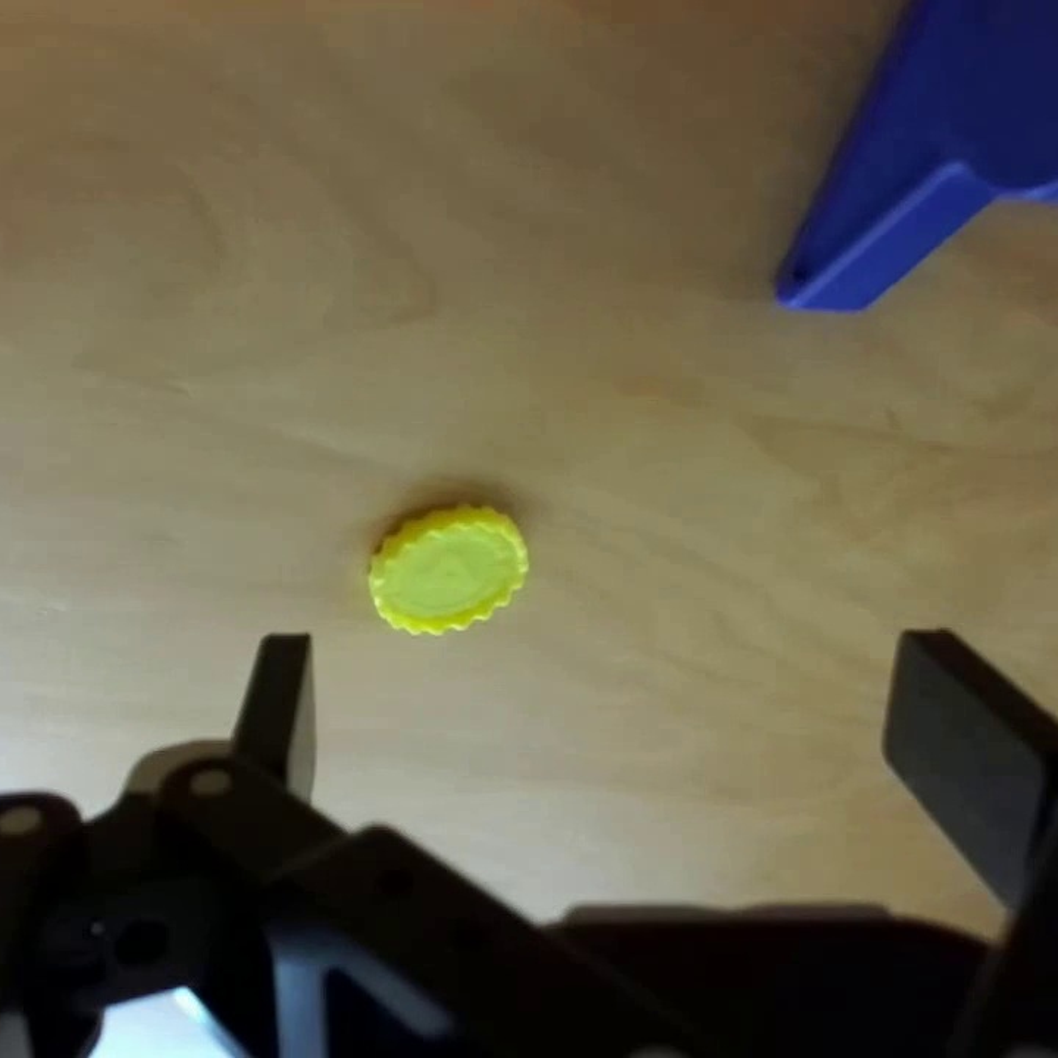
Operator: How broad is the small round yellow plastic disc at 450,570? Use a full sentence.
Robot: The small round yellow plastic disc at 450,570 has a width of 3.2 centimeters.
